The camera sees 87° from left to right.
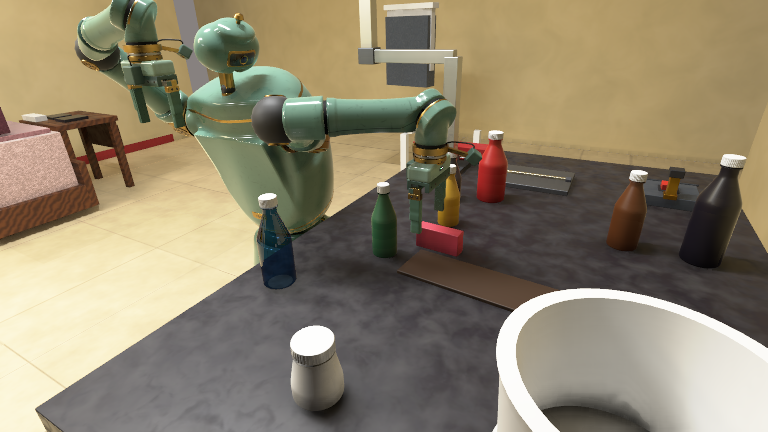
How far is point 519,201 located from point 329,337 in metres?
0.781

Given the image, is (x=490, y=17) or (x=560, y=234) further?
(x=490, y=17)

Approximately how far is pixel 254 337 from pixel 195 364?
3.59 inches

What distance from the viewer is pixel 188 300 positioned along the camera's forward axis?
6.586ft

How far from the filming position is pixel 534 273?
2.651 ft

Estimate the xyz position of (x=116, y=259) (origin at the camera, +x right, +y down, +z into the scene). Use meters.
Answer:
(-1.562, 0.254, 2.386)

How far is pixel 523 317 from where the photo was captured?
1.355ft

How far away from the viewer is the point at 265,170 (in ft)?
3.817

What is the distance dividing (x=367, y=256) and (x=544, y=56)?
12.877 ft

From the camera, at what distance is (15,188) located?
8.550 feet

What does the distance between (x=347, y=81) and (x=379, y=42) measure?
667 millimetres

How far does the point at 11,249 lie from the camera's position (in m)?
2.527

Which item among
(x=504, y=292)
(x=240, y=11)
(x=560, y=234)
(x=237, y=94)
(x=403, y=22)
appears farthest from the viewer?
(x=240, y=11)

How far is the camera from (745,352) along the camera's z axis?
0.370m

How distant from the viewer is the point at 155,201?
10.460ft

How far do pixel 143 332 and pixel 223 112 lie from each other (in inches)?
48.63

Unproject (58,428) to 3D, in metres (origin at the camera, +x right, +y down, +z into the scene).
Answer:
(-0.412, 0.269, 0.517)

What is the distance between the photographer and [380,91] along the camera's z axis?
505.9 cm

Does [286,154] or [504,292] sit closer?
[504,292]

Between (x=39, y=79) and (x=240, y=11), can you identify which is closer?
(x=39, y=79)

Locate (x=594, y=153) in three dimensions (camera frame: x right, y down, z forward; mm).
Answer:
(2099, -623, 4074)

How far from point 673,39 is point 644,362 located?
4136mm

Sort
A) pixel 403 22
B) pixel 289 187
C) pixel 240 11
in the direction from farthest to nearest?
pixel 240 11 > pixel 403 22 > pixel 289 187
